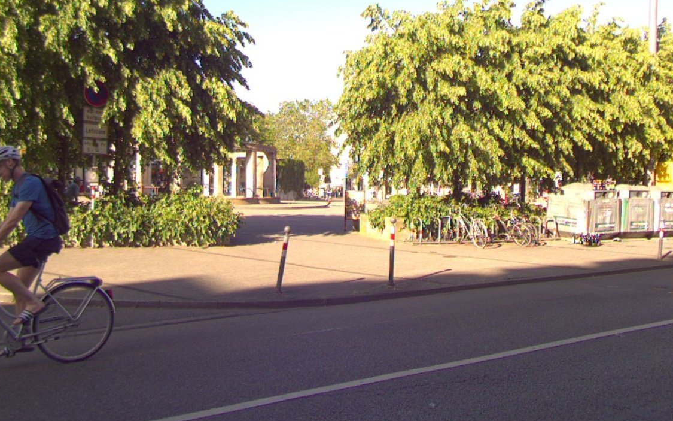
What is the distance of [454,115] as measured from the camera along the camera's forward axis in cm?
1623

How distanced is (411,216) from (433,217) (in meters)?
0.71

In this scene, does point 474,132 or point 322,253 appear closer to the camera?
point 322,253

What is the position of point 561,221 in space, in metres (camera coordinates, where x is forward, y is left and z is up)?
(17.87, -6.67, -0.30)

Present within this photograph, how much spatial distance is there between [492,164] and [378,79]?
374 centimetres

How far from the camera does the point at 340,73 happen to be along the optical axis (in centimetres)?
1740

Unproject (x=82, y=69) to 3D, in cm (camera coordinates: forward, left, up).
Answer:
(1233, 546, 291)

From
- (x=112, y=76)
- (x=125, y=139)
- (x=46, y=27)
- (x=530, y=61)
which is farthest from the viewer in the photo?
(x=530, y=61)

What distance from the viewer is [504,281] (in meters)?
10.4

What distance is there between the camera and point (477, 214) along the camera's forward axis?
16972mm

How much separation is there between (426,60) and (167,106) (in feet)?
24.1

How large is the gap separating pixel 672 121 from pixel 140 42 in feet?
58.1

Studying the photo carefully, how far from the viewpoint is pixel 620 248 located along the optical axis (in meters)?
15.1

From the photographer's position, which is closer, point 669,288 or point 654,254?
point 669,288

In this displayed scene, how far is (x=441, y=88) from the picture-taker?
15.4 meters

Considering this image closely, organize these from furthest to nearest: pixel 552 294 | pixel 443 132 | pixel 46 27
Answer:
pixel 443 132, pixel 46 27, pixel 552 294

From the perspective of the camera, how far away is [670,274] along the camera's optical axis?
1126cm

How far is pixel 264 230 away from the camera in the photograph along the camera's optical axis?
17.0 metres

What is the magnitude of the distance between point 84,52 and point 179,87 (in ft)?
6.77

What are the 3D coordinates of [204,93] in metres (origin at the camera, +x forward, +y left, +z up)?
(14.15, 3.23, 2.74)

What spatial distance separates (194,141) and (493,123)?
8.01m

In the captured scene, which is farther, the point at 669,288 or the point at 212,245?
the point at 212,245

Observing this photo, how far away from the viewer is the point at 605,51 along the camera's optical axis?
18880 millimetres
